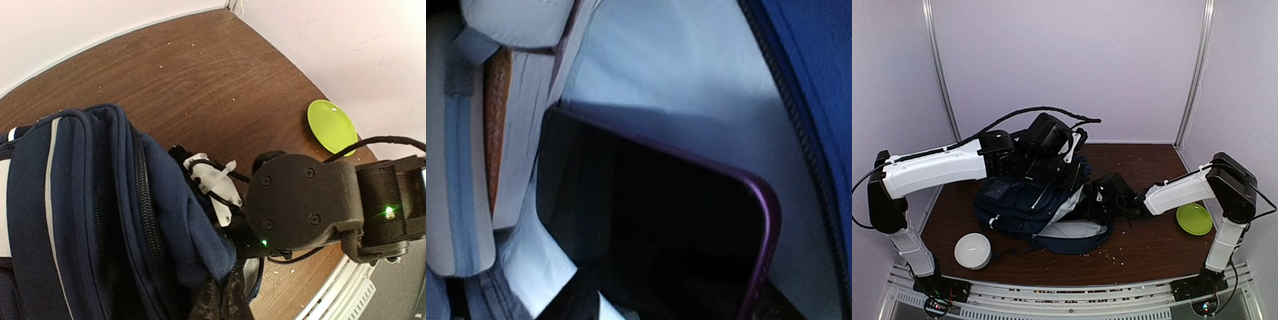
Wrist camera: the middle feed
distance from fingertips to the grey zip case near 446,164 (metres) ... 0.146
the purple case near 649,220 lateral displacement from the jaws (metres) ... 0.007 left
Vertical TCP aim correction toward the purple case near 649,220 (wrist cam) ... up
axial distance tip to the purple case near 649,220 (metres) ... 0.018
